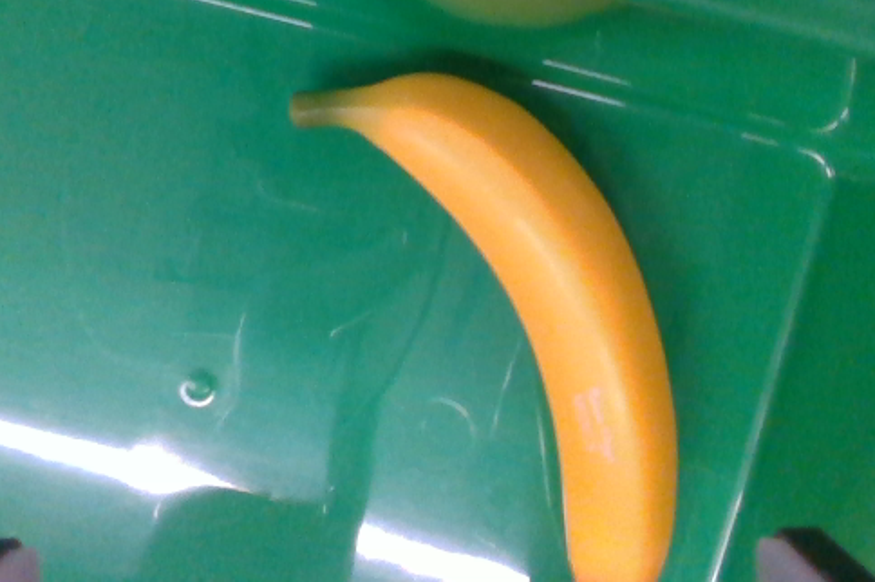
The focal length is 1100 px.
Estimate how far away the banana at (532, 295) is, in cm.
31.3
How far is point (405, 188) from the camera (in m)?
0.333
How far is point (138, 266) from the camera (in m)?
0.333
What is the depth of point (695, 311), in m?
0.343
